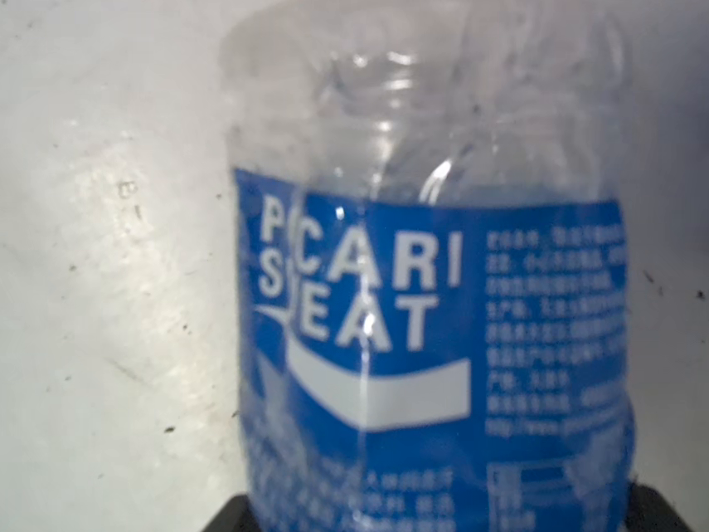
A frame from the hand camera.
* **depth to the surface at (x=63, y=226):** 12.2 cm
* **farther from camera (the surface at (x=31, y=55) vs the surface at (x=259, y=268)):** the surface at (x=31, y=55)
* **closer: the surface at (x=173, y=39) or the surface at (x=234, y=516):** the surface at (x=234, y=516)
